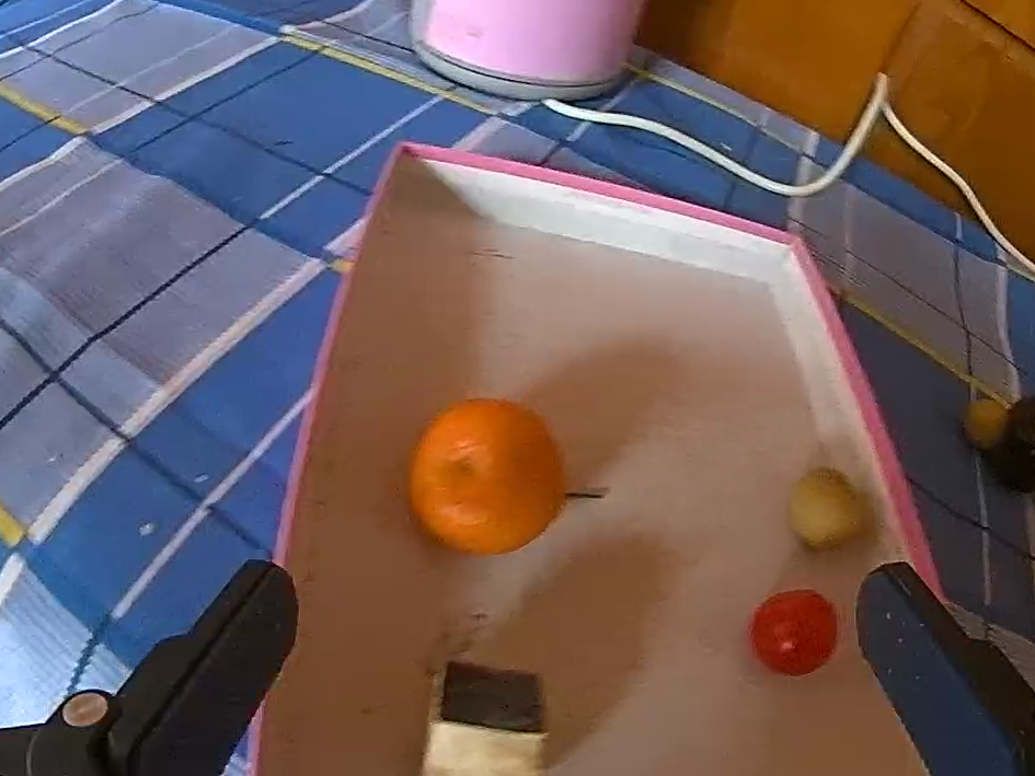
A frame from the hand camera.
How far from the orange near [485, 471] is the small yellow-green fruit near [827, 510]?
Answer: 4.6 inches.
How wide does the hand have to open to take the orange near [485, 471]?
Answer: 1.6 inches.
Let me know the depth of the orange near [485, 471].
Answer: 6.5 inches.
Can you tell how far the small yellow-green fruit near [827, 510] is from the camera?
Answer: 8.2 inches.
